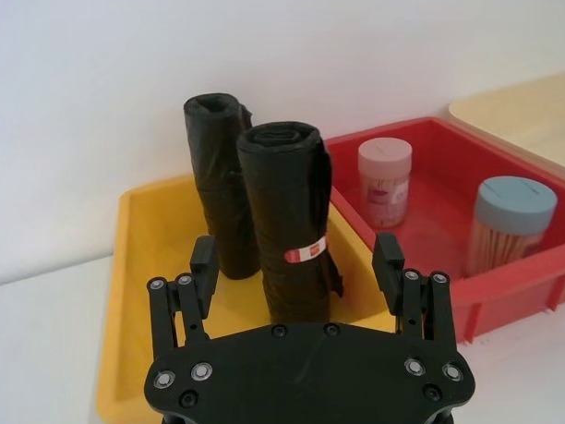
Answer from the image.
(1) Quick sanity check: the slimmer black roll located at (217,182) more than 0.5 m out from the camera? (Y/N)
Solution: N
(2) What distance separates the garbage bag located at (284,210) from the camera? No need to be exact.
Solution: Looking through the camera, the garbage bag located at (284,210) is about 0.21 m away.
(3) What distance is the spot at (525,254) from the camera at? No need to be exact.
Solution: The spot at (525,254) appears at a camera distance of 0.27 m.
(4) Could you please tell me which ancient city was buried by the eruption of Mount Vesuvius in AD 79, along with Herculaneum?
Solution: Pompeii
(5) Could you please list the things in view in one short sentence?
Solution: There are two black rolls, a yellow bin, a red bin, two lidded containers of sticks and a black gripper.
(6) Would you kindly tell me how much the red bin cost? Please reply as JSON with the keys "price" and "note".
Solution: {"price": null, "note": "The price of the red bin can't be told from the photo."}
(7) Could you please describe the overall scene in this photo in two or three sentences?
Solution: A black gripper is held over a pale surface against a white wall, facing two open bins that stand side by side. The yellow bin holds two upright rolls of black plastic, and the red bin holds two clear containers of thin sticks with coloured lids. Part of a light wood-coloured object is visible at the right edge.
